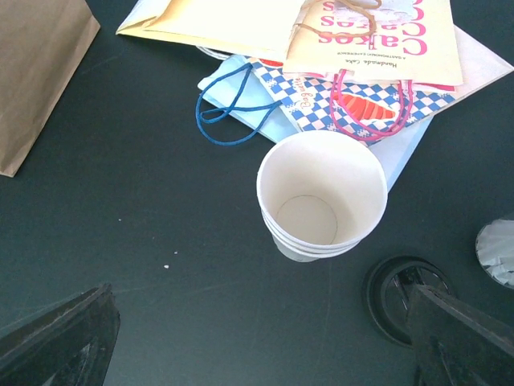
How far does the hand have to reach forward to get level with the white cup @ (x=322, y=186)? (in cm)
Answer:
Roughly 19.8 centimetres.
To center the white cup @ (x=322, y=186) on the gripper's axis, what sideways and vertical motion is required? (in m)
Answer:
It's 0.058 metres to the right and 0.051 metres down in the gripper's frame.
